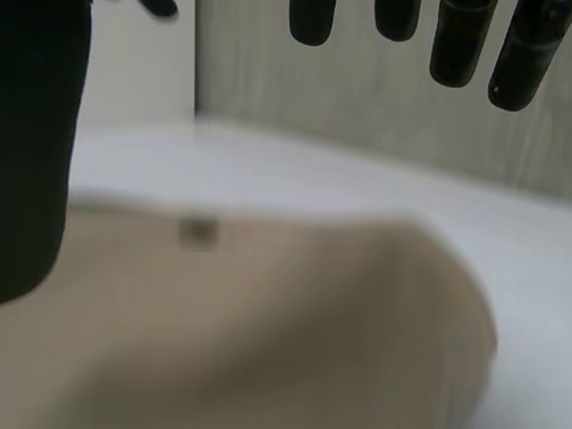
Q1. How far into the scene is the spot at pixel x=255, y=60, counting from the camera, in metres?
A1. About 0.853 metres.

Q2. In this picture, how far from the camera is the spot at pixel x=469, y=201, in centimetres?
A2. About 61.4 centimetres.

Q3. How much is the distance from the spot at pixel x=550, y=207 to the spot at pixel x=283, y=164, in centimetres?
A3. About 33.6 centimetres.

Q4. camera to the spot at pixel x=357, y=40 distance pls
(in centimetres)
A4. About 72.7 centimetres.

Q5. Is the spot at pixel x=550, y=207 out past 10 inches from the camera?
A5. Yep.

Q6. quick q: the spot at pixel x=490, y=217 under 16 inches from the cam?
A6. Nope.

